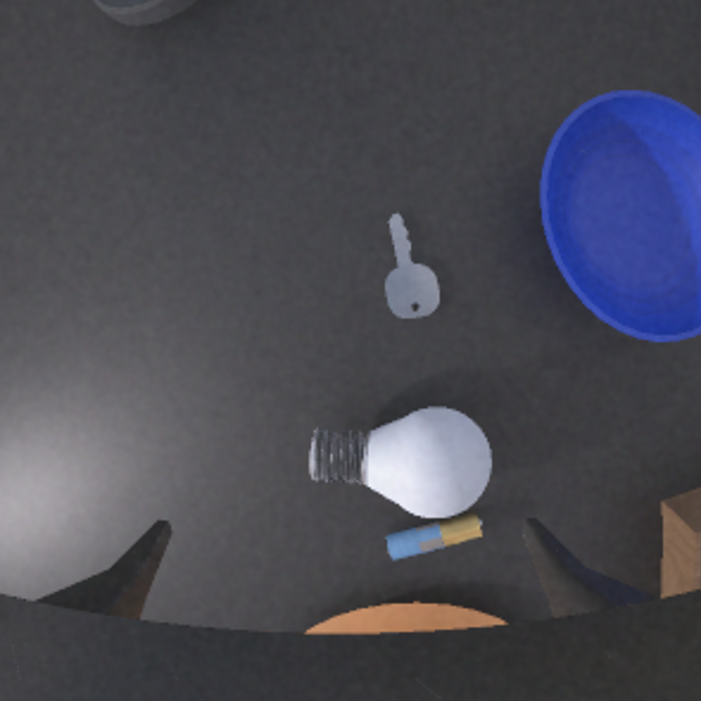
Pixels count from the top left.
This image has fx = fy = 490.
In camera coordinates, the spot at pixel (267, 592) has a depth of 26.9 cm.
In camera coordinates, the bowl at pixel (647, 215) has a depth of 21.3 cm.
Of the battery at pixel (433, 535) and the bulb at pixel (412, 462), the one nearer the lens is the bulb.
